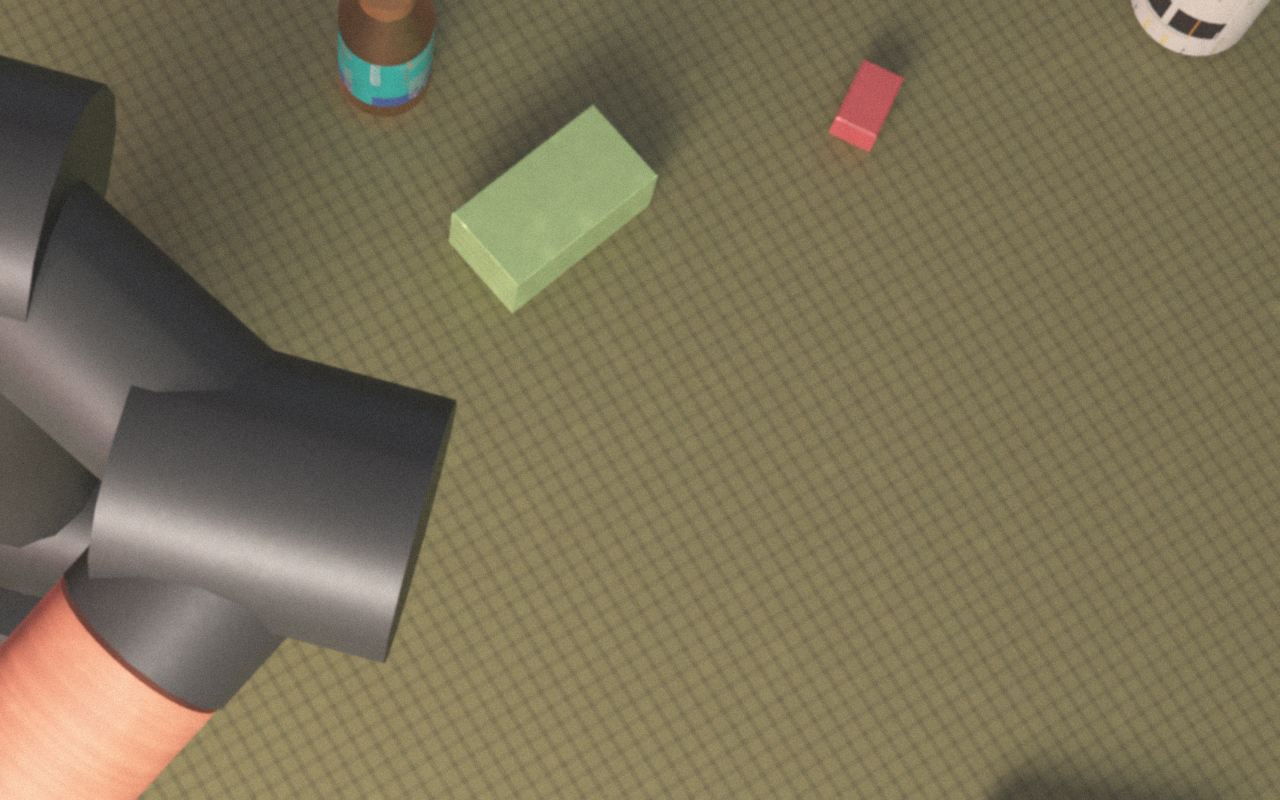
What depth would a depth sensor at the camera report for the block at (552, 208)? Give it in metres.
around 1.39 metres

What depth would a depth sensor at the camera report for the point at (214, 131)? Give it in metres.
around 1.43 metres

What depth would a depth sensor at the camera report for the point at (1065, 552)? Give it in metres.
around 1.41 metres

What depth would a depth sensor at the camera report for the point at (566, 190)? Give it in metres.
around 1.39 metres

What depth would a depth sensor at the camera report for the point at (458, 421)? Give it in metres.
around 1.40 metres

What depth would a depth sensor at the camera report for the point at (873, 94)? Give it in metres.
around 1.45 metres

How far would I have to move to get from the point at (458, 421) to the point at (422, 85) in a straight line? Give it in metres.
around 0.19 metres

